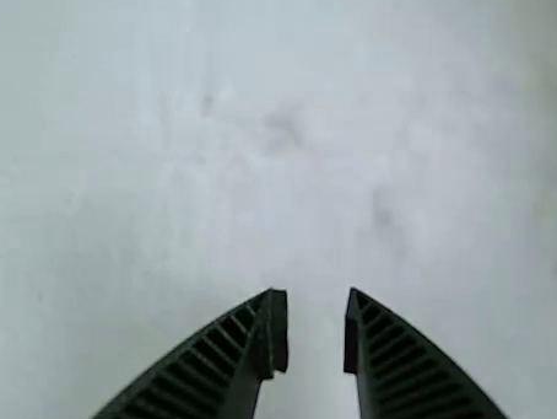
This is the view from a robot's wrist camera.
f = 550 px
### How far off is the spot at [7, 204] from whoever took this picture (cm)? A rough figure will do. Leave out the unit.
23

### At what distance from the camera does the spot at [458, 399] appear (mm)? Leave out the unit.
90

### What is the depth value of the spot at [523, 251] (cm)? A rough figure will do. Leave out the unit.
16

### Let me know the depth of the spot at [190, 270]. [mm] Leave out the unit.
192

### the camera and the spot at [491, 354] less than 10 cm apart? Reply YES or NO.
NO

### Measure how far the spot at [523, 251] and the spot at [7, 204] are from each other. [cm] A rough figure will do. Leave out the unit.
19

